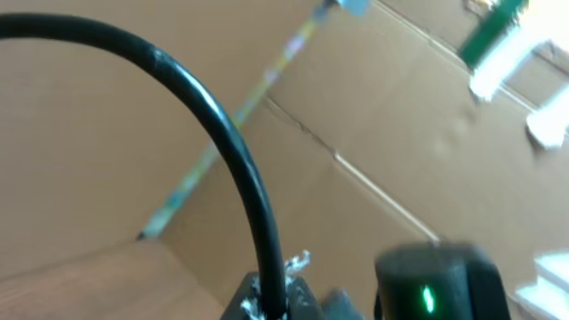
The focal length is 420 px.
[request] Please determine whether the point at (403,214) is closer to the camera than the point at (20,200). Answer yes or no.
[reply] no
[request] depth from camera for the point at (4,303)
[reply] about 63.1 cm
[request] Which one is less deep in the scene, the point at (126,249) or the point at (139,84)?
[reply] the point at (139,84)
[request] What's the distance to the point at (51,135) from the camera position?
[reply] about 54.3 cm
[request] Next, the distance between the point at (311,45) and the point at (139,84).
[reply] about 45.4 cm
